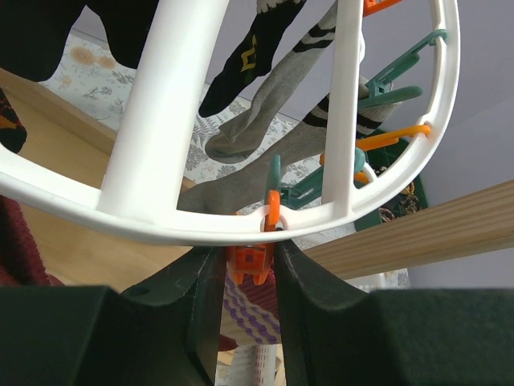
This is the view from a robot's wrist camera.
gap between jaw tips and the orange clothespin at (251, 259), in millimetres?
18 millimetres

